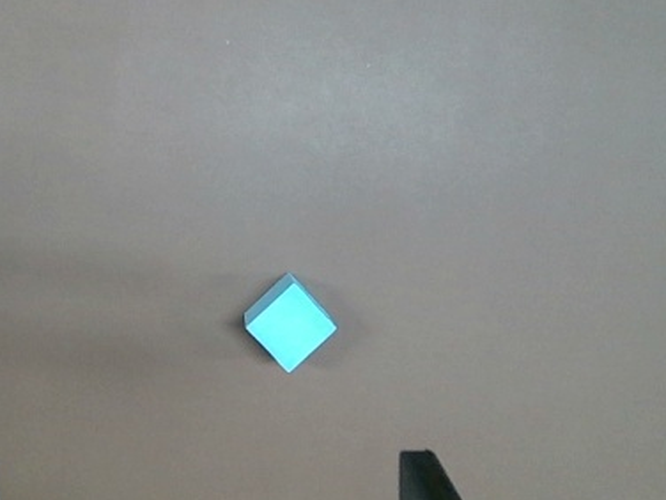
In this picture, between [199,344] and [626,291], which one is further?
[626,291]

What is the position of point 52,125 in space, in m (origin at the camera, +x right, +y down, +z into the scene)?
(-0.268, -0.119, 0.622)

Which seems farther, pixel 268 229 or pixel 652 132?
pixel 652 132

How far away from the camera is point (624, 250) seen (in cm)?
72.7

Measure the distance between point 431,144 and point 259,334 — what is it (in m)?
0.25

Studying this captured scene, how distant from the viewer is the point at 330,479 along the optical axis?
71.3 cm

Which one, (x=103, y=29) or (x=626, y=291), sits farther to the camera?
(x=626, y=291)

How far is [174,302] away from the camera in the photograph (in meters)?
0.66

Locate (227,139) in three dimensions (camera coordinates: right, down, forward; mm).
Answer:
(-102, -107, 650)

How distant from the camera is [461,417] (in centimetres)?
72.5

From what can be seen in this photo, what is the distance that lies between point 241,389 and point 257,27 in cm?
35.4

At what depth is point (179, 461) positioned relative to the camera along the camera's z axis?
68.7 centimetres

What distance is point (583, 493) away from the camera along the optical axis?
0.76 meters

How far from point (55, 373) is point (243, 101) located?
324 mm

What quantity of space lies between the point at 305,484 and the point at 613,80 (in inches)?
19.89

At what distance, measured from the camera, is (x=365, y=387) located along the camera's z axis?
2.315 feet

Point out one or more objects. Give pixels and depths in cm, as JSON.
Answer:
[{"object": "loose light blue block", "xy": [289, 323], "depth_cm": 62.5}]

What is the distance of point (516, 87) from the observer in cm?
68.7
